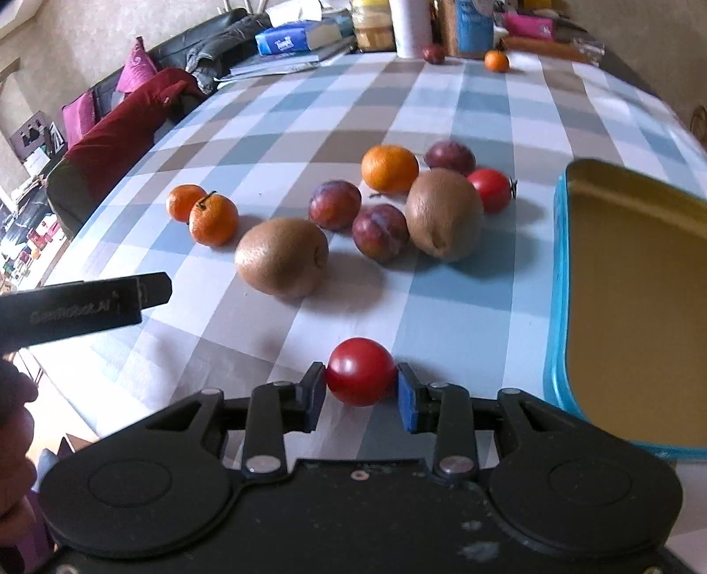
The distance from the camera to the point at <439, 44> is 448 millimetres.
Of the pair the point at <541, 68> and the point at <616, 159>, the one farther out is the point at <541, 68>.
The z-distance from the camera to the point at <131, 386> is 195 millimetres.
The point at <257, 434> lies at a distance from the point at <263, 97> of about 535 millimetres.
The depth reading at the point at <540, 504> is 41 millimetres.
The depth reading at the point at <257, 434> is 66 millimetres.
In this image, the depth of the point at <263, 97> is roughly 452 millimetres.
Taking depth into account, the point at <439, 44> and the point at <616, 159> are 377 millimetres apart.
